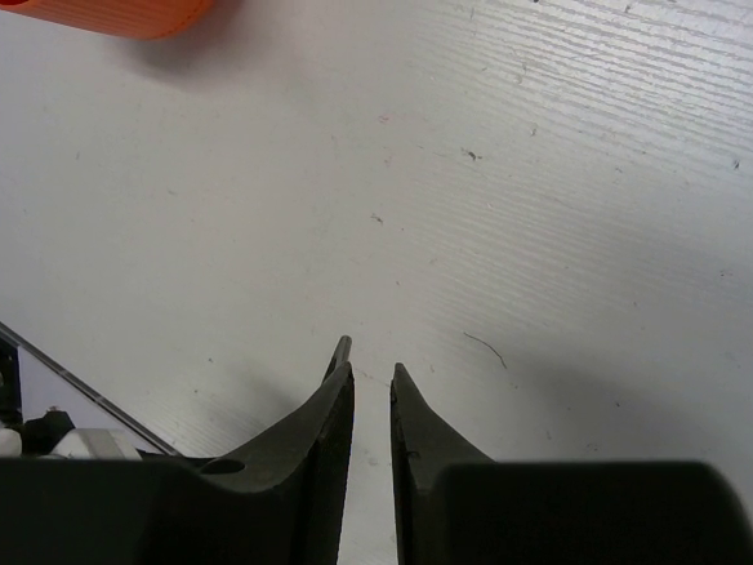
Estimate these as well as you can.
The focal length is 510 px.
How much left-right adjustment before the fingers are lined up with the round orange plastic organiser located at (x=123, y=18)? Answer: left by 13.2 cm
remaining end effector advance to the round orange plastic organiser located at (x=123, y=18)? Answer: 19.4 cm
